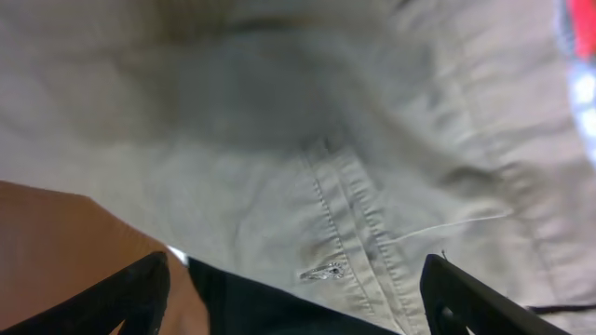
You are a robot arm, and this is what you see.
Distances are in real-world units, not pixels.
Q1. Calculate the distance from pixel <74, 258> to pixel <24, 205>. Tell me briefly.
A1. 51 mm or so.

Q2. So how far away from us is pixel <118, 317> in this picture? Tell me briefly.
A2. Pixel <118, 317> sits about 71 mm away.

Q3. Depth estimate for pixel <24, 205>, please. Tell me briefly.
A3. About 216 mm from the camera.

